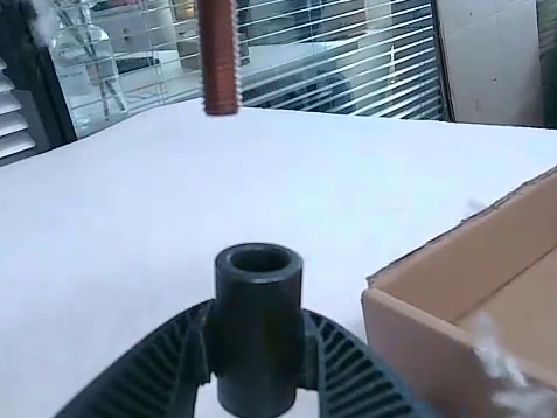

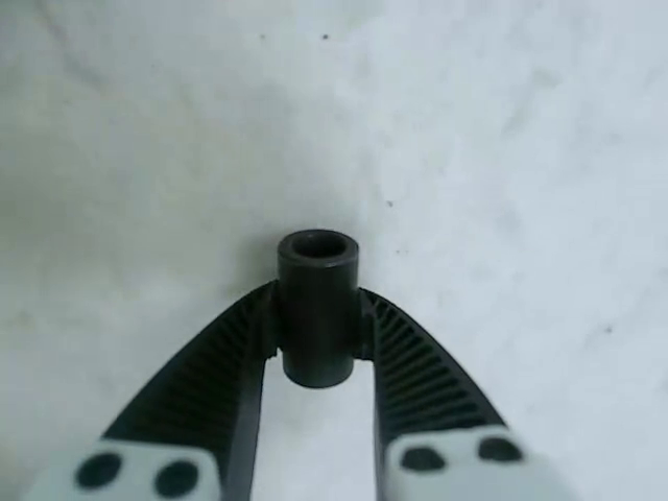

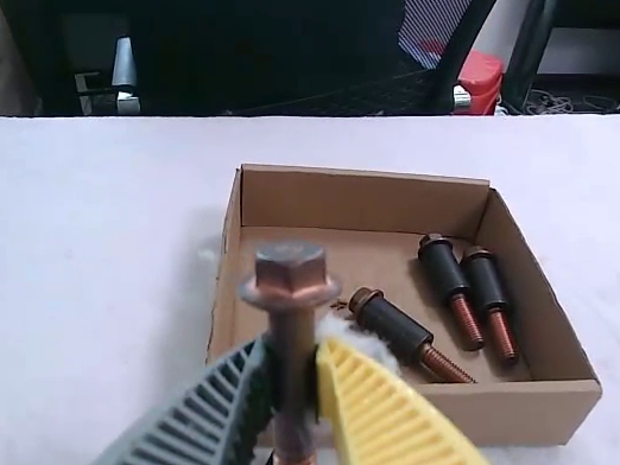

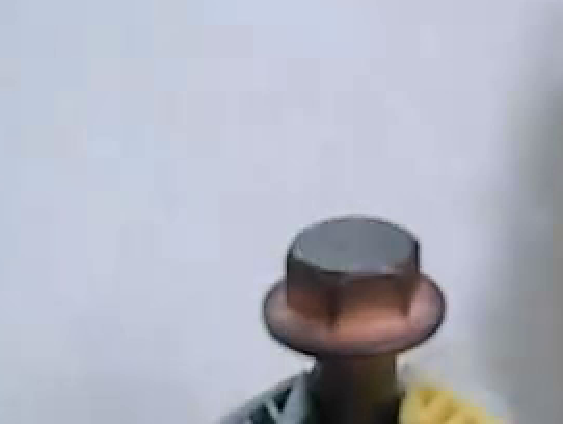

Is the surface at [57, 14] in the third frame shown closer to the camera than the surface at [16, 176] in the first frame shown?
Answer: No
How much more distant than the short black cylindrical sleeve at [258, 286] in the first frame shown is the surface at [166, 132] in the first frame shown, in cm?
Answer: 44.3 cm
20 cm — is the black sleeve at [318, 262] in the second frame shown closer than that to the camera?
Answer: Yes
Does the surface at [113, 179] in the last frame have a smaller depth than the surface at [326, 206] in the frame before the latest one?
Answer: Yes
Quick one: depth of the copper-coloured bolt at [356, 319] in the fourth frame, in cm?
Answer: 11.0 cm
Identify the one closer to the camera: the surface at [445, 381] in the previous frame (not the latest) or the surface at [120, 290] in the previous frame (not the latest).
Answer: The surface at [445, 381] in the previous frame (not the latest)
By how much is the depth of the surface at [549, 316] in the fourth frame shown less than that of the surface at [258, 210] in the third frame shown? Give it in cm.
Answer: 9.6 cm
